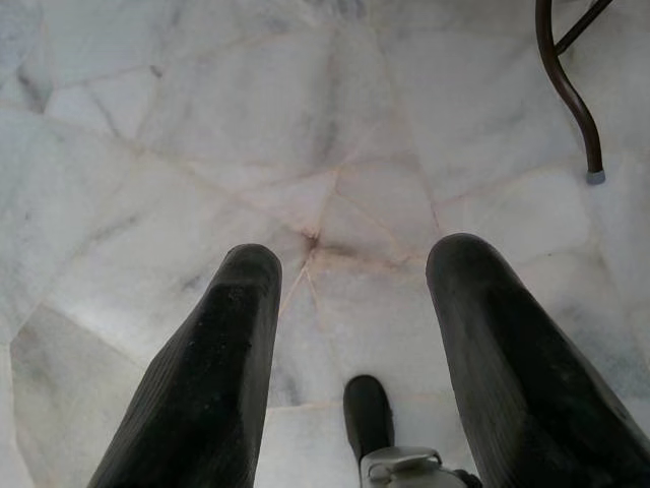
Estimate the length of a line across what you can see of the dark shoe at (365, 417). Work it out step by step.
Actual size ≈ 7.0 cm
Opposite edges: (345, 421), (391, 414)
Size in the image = √((391 − 345)² + (421 − 414)²) = 47 px
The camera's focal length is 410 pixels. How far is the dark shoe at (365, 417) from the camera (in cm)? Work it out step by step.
Depth = focal length × actual size ÷ size in the image = 410 × 7.0 ÷ 47 = 61.1 cm
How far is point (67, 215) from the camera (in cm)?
72.1
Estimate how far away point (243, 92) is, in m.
0.784
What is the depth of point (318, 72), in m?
0.794
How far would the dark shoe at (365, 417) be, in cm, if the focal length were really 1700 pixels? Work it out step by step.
Depth = focal length × actual size ÷ size in the image = 1700 × 7.0 ÷ 47 = 253.2 cm
